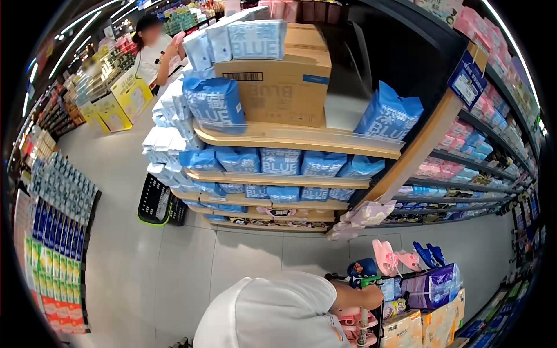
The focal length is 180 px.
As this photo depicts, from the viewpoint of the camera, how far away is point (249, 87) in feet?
1.324

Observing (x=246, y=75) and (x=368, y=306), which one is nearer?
(x=246, y=75)

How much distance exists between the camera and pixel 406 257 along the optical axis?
701 mm

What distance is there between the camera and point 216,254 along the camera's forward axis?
1.428 metres

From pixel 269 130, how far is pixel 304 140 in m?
0.106

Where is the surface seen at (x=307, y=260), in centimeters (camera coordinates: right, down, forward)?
(23.3, 68.9, 137.3)

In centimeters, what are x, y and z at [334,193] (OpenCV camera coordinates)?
(28.2, 7.6, 88.5)

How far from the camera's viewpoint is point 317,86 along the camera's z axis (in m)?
0.365

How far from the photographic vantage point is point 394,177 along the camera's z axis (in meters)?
0.524

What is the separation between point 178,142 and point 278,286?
0.674 meters

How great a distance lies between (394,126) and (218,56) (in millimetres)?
447

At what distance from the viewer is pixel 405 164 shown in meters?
0.465

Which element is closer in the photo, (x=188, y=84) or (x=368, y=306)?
(x=188, y=84)

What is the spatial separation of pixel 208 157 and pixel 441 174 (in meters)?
1.172

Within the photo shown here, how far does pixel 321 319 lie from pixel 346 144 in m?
0.434

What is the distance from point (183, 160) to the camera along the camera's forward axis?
1.916ft

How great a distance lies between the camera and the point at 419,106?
316mm

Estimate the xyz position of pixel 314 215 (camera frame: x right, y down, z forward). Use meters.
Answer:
(0.245, 0.258, 1.208)

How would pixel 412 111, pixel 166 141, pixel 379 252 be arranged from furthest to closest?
pixel 379 252 → pixel 166 141 → pixel 412 111

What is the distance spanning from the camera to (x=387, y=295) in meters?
0.584

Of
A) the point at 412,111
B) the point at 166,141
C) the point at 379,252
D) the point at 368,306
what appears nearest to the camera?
the point at 412,111

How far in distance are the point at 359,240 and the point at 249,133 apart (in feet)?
5.092
